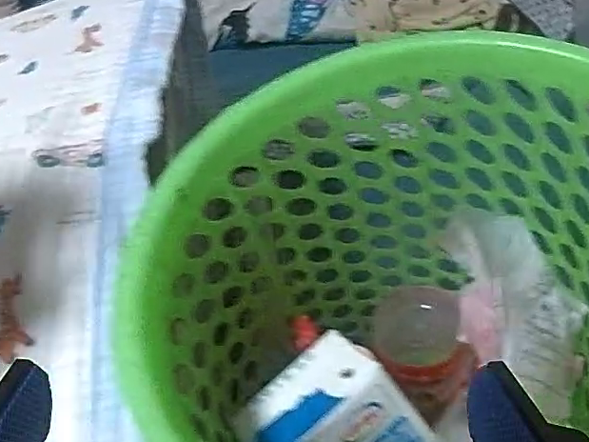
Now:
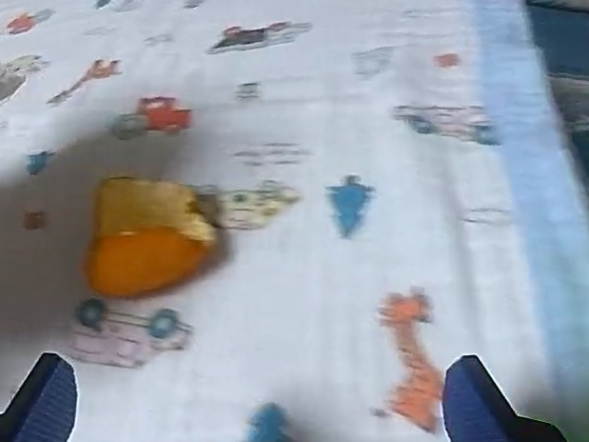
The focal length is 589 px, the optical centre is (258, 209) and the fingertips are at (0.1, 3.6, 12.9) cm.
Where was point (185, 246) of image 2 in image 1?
out of view
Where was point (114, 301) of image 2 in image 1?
out of view
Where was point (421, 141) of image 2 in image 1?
[48, 172]
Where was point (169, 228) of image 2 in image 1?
out of view
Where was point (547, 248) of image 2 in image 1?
[115, 232]
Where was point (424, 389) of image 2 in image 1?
[10, 336]
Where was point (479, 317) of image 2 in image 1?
[55, 286]
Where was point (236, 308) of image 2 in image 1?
out of view
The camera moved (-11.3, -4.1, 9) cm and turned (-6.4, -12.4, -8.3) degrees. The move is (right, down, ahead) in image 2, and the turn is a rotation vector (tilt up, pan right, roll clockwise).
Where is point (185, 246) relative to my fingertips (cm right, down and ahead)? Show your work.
Match in image 1: out of view, so can't triangulate
Estimated depth ≈ 21.1 cm
Right of the camera = (x − centre x) × depth / focal length = (185 − 258) × 21.1 / 589 = -2.6 cm
Down from the camera = (y − centre y) × depth / focal length = (246 − 209) × 21.1 / 589 = 1.3 cm
Offset = (right, down, depth) − fingertips = (-2.6, 1.3, 21.1) − (0.1, 3.6, 12.9) = (-2.7, -2.3, 8.2) cm
Between the fingers? no
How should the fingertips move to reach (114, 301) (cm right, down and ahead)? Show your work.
Match in image 1: out of view, so can't triangulate
Estimated depth ≈ 22.5 cm
Right of the camera ≈ -5.7 cm
Down from the camera ≈ 3.6 cm
Offset = (right, down, depth) − fingertips = (-5.7, 3.6, 22.5) − (0.1, 3.6, 12.9) = (-5.8, 0.0, 9.6) cm
Between the fingers? no
